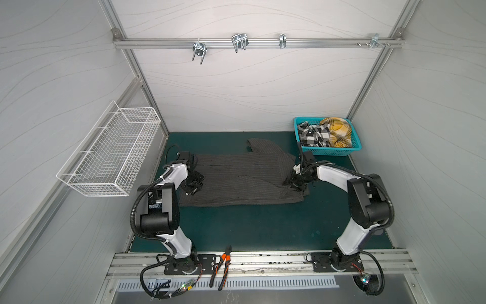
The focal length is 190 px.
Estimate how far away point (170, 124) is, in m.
1.221
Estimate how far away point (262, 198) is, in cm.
92.2
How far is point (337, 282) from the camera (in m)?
0.718
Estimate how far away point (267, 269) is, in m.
0.739
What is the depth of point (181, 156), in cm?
79.1
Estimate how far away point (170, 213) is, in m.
0.476
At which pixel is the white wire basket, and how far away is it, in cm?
(114, 152), 72.0 cm
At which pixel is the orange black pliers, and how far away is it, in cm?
(226, 255), 75.9 cm
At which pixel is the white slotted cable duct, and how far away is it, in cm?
(281, 282), 71.4 cm
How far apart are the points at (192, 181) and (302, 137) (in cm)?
67.2
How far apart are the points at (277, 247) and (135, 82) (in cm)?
102.6
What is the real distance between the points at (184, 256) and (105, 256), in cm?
35.5
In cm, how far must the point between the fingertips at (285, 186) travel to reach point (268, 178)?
10.7
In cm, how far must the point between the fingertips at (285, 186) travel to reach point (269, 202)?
11.6
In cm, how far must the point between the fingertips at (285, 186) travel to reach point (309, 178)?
17.9
